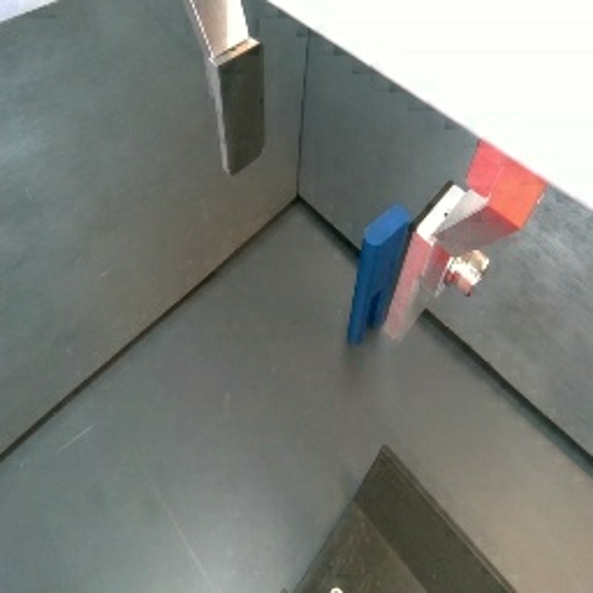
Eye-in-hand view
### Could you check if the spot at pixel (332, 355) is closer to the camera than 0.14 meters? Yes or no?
No

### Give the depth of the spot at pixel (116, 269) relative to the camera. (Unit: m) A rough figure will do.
0.32 meters

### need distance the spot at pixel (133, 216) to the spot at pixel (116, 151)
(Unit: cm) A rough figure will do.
4 centimeters

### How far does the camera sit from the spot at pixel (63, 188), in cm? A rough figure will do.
29 centimeters

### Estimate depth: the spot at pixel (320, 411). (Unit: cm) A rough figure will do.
30 centimeters

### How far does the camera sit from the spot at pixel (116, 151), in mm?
314 millimeters

